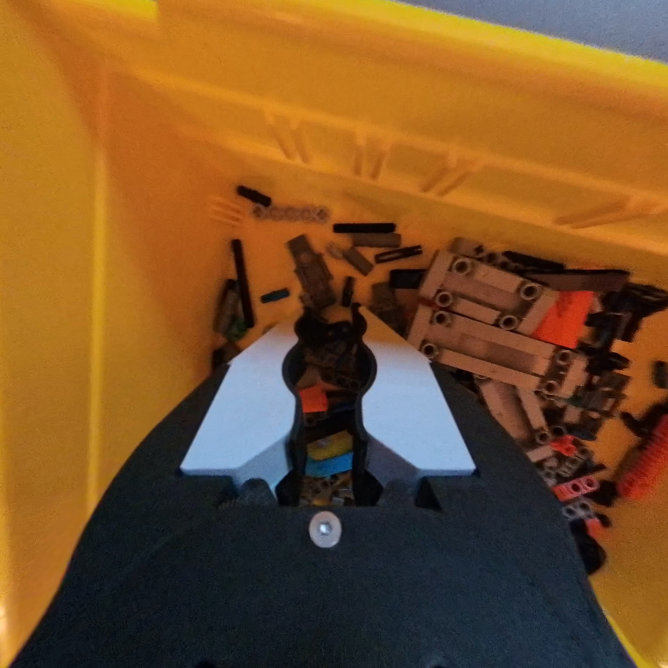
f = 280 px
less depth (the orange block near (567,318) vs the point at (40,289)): The point at (40,289)
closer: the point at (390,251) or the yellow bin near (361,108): The yellow bin near (361,108)
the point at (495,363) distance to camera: 5.6 in
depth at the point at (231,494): 2.5 in
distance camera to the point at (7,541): 2.9 in
